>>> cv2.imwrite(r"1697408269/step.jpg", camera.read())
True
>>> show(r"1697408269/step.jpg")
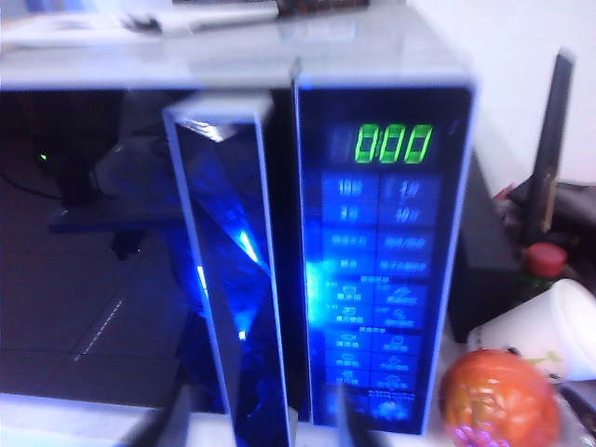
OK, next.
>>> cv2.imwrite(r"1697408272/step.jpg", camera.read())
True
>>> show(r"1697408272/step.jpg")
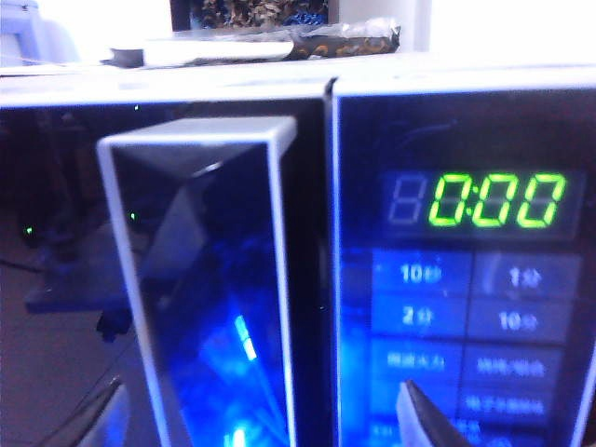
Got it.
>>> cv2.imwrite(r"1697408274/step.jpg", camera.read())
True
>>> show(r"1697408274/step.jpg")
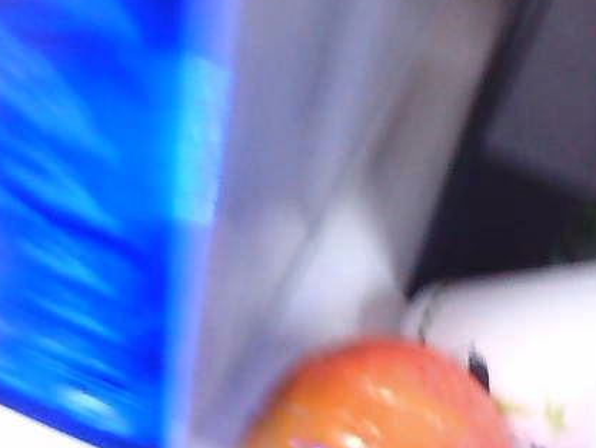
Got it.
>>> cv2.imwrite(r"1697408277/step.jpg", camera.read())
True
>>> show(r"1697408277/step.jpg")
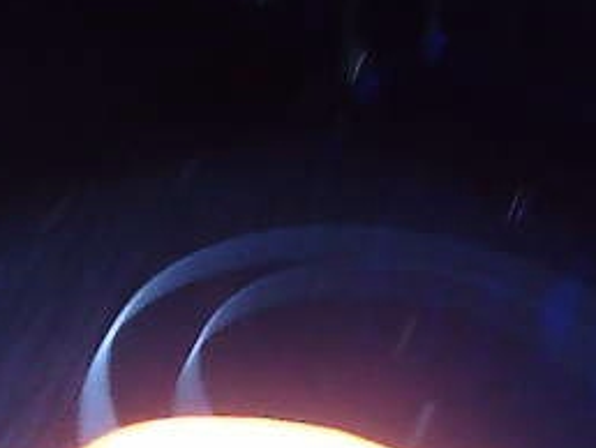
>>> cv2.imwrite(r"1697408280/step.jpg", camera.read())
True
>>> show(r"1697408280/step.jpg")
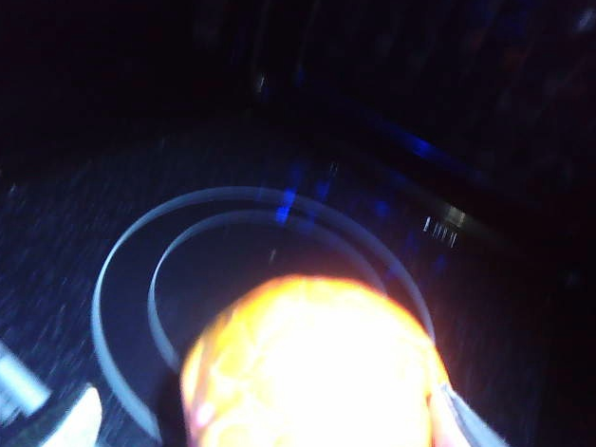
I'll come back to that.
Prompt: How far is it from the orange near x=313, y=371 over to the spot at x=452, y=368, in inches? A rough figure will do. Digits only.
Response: 5

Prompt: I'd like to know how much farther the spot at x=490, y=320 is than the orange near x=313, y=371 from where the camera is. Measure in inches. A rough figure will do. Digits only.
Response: 5

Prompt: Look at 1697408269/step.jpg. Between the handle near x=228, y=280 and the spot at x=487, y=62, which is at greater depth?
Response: spot at x=487, y=62

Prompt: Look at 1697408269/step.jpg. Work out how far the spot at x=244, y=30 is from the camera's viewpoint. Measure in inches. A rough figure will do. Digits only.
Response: 12

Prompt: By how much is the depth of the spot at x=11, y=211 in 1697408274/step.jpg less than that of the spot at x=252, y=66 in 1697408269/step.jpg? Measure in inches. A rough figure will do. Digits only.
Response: 3

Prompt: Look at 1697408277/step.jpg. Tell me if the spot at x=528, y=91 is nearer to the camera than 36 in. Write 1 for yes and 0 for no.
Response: 1

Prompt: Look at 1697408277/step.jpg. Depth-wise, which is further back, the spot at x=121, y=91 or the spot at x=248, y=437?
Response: spot at x=121, y=91

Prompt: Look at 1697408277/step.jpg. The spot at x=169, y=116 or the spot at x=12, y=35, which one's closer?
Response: spot at x=12, y=35

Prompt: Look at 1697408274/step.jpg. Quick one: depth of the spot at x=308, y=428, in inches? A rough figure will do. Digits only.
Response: 6

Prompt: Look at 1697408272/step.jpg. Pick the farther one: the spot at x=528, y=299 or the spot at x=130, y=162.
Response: spot at x=528, y=299

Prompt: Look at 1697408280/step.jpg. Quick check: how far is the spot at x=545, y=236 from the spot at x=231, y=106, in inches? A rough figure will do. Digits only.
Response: 9

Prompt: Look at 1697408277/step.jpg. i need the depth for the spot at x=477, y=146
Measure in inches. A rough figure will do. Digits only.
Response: 16

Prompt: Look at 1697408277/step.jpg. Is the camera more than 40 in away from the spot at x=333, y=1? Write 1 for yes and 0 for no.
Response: 0

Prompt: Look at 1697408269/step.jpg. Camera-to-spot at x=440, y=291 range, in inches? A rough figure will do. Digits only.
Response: 9

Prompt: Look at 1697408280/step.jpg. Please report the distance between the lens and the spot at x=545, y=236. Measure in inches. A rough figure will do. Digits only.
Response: 11

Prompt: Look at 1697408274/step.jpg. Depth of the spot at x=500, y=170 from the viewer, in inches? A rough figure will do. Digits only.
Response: 8

